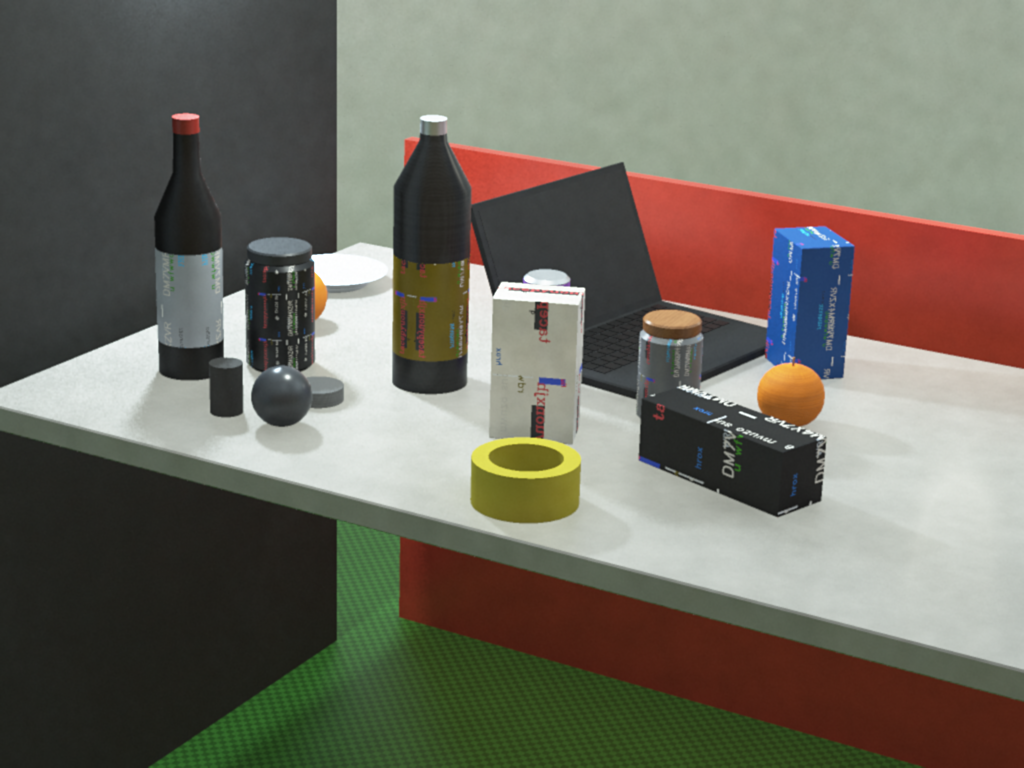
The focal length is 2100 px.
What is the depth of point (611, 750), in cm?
294.1
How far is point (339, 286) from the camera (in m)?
2.736
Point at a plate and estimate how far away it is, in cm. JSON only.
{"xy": [347, 271], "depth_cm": 283.1}
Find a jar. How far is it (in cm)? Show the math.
Pixel: (280, 304)
Opposite edges: (245, 304), (314, 304)
Size in pixels = 314 - 245 = 69 px
Actual size: about 7.9 cm
Depth = focal length * actual size / size in pixels = 2100 * 7.9 / 69 = 240.4 cm
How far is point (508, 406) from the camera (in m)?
2.261
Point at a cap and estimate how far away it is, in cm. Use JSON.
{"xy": [326, 391], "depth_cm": 234.9}
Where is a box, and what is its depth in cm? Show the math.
Pixel: (536, 362)
Opposite edges: (491, 361), (581, 365)
Size in pixels = sqrt((581 - 491)^2 + (365 - 361)^2) = 90 px
Actual size: about 9.7 cm
Depth = focal length * actual size / size in pixels = 2100 * 9.7 / 90 = 226.3 cm
